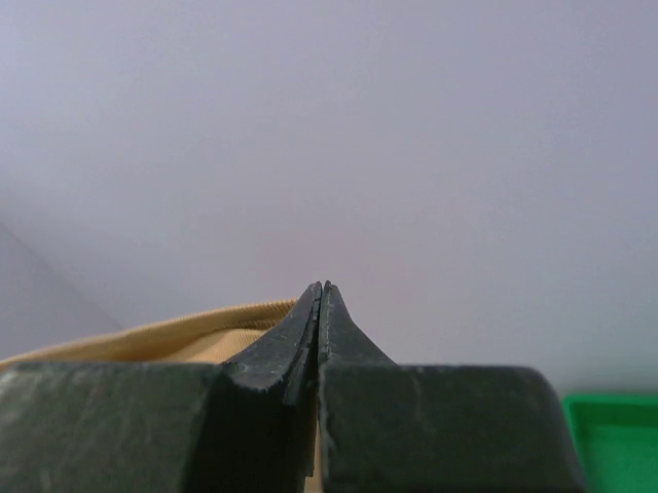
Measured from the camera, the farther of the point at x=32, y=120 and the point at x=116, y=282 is the point at x=116, y=282.
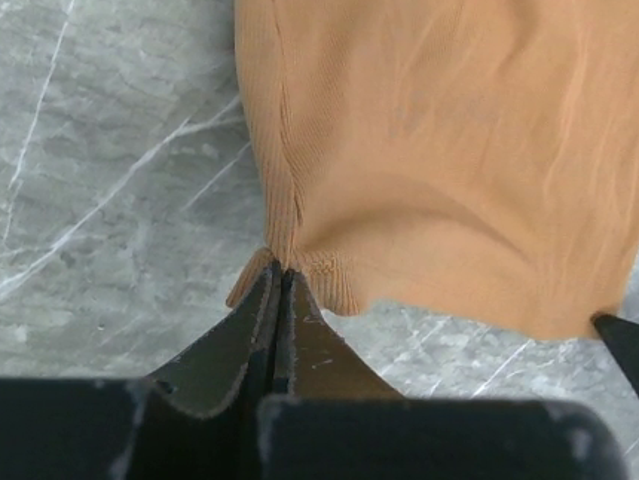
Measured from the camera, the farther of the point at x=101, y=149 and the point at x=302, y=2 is the point at x=101, y=149.
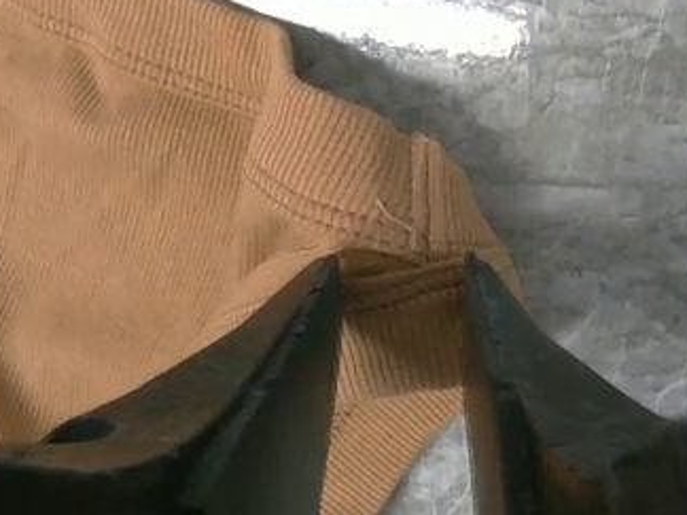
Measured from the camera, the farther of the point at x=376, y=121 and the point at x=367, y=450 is the point at x=367, y=450.
